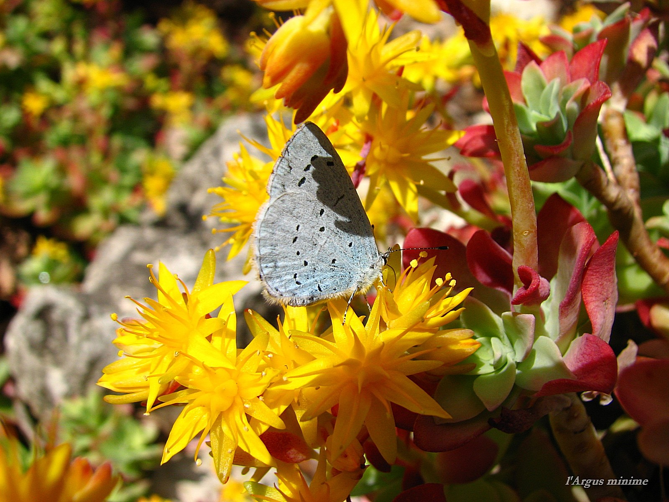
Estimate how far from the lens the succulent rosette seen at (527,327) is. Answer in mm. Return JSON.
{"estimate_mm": 75}

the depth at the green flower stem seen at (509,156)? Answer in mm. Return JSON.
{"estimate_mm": 69}

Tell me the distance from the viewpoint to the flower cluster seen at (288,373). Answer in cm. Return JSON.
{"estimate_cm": 7.2}

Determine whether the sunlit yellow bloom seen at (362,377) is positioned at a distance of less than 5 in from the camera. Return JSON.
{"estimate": true}

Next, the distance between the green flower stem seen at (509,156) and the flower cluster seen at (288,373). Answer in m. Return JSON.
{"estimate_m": 0.030}

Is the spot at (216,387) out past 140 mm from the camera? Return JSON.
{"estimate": false}

